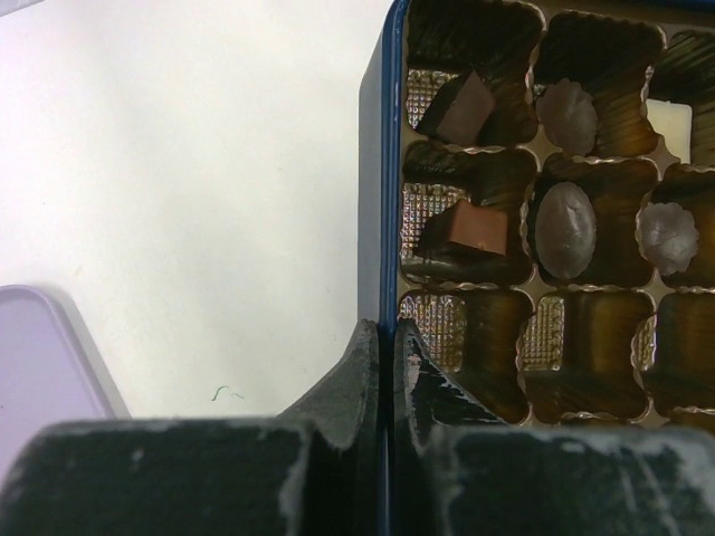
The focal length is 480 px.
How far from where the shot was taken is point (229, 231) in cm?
32.4

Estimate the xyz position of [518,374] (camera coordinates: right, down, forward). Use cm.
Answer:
(5.4, 3.6, 15.7)

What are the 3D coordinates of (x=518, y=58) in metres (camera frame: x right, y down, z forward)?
(0.054, -0.070, 0.158)

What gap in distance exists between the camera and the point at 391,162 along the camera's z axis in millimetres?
128

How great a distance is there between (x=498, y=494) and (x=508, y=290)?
5.34 inches

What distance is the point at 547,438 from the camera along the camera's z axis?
0.032 m

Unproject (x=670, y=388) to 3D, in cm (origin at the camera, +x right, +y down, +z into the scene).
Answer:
(12.0, 4.6, 17.5)

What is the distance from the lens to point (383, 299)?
0.422 ft

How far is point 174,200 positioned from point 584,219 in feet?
0.887

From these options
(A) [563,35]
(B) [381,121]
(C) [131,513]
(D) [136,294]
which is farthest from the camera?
(D) [136,294]

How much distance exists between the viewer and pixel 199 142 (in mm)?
359

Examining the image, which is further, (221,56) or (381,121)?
(221,56)

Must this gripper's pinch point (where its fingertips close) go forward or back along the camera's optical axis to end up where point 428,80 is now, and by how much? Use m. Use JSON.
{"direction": "forward", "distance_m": 0.028}

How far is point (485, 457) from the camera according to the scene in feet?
0.104

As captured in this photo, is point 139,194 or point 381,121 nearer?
point 381,121

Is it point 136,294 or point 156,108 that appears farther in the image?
point 156,108

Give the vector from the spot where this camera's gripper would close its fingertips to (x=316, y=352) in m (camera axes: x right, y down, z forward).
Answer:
(-0.034, 0.030, 0.136)

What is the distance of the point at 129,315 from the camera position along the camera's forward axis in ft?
1.009

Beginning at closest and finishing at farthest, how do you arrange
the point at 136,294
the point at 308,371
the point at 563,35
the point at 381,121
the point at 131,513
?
the point at 131,513 → the point at 381,121 → the point at 563,35 → the point at 308,371 → the point at 136,294

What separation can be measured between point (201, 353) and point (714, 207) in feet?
0.876

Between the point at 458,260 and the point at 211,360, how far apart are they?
0.596 feet

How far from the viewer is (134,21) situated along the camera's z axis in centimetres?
42.1

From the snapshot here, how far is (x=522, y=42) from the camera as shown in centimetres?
15.6

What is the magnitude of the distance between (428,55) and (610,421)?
14.1 centimetres

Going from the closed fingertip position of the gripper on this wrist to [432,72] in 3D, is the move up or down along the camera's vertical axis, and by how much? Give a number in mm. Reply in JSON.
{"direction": "up", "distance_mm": 92}

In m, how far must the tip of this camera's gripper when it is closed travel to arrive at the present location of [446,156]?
0.063

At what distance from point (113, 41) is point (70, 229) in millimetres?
178
